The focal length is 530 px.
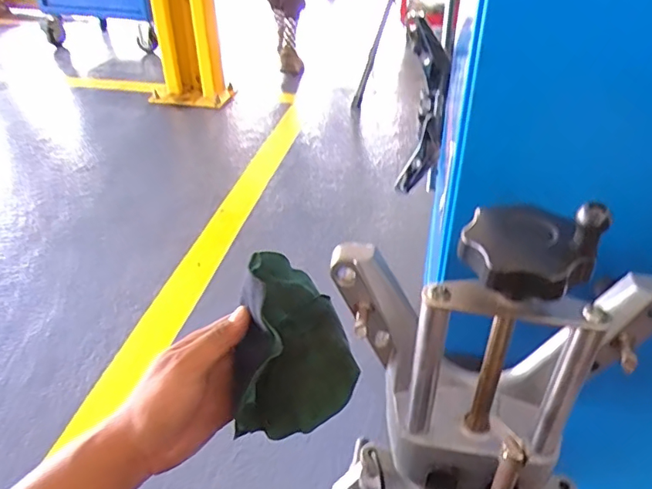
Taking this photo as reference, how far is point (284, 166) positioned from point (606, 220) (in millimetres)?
1666

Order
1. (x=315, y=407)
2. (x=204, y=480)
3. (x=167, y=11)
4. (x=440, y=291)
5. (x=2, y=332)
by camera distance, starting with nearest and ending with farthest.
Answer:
(x=440, y=291)
(x=315, y=407)
(x=204, y=480)
(x=2, y=332)
(x=167, y=11)

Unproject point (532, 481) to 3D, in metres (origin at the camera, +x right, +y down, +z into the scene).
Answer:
(0.154, 0.177, 0.393)

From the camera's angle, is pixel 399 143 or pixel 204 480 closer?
pixel 204 480

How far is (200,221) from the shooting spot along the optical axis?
1.662 meters

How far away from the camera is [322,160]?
191.9 cm

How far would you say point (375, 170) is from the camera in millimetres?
1865

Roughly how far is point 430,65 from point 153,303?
2.814 ft

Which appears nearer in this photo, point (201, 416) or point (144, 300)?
point (201, 416)

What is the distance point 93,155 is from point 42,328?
918 millimetres

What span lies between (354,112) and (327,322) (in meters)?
1.983

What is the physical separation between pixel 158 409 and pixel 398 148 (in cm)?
181.2

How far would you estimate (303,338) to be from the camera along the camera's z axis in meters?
0.432

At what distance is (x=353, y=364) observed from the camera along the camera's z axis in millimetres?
428

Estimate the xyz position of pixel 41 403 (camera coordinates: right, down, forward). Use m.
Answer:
(-0.591, 0.331, 1.101)

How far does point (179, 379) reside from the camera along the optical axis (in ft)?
1.246

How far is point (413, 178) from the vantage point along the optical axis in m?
1.167

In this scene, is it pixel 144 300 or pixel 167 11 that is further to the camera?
pixel 167 11

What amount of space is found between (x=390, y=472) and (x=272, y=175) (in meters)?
1.534

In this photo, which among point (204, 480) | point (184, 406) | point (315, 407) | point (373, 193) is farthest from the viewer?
point (373, 193)

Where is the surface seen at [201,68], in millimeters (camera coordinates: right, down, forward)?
(-552, -779, 2351)

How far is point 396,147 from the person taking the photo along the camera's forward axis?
207.3 centimetres

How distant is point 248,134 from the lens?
2156 millimetres
